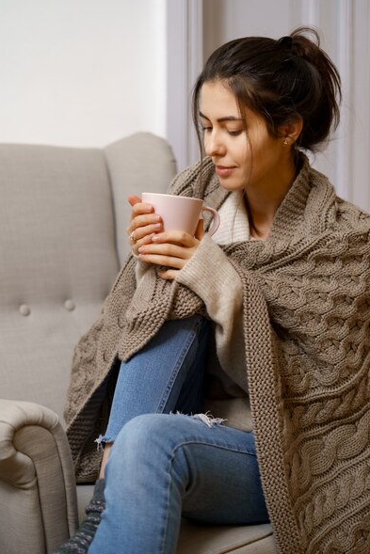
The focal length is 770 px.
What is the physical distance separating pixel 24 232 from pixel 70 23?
1.91 ft

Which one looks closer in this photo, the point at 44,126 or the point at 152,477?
the point at 152,477

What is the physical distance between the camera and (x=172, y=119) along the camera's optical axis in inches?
78.9

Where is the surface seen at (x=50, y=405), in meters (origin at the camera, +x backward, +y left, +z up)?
(-1.54, 0.27, -0.26)

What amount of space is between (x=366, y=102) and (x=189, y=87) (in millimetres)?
701

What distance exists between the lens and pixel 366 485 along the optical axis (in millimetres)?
1249

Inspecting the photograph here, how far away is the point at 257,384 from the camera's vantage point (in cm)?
117

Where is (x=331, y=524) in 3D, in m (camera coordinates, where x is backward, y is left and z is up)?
(-1.21, -0.23, -0.39)

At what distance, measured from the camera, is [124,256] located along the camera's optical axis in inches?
68.5

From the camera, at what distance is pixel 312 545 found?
1173mm

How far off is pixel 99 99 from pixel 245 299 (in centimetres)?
95

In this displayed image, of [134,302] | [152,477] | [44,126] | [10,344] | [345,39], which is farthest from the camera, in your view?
[345,39]

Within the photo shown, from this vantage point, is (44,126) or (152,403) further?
(44,126)

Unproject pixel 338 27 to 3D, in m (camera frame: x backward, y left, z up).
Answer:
(-2.38, -0.48, 0.77)

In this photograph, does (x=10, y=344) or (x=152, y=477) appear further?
(x=10, y=344)

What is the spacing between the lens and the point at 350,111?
7.66 feet

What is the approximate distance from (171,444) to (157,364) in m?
0.14

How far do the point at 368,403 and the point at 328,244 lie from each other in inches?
11.1

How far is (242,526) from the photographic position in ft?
3.90

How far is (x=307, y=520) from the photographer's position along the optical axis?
1.18 meters

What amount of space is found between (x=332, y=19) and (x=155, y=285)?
1.51 metres

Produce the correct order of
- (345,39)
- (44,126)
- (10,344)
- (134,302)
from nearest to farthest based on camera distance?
(134,302) → (10,344) → (44,126) → (345,39)

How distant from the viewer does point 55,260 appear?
166cm
